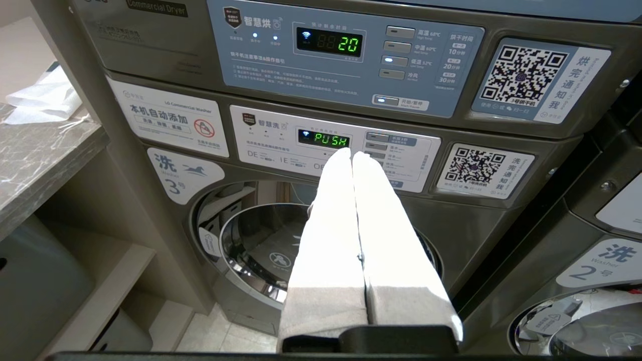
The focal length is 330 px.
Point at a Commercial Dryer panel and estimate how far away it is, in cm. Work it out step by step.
Pixel: (346, 55)
Edges: (216, 44), (468, 72)
Size in pixels = sqrt((468 - 216)^2 + (72 - 44)^2) = 254 px
True size: about 27.4 cm
Distance = focal length * true size / size in pixels = 330 * 27.4 / 254 = 35.6 cm
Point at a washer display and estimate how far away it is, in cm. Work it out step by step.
Pixel: (323, 139)
Edges: (298, 135), (349, 144)
Size in pixels = sqrt((349 - 298)^2 + (144 - 135)^2) = 52 px
True size: about 6.9 cm
Distance = focal length * true size / size in pixels = 330 * 6.9 / 52 = 43.8 cm
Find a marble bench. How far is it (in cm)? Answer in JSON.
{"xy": [34, 160], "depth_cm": 50.7}
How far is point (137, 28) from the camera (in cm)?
38.3
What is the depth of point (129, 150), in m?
0.60
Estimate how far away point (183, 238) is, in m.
0.83
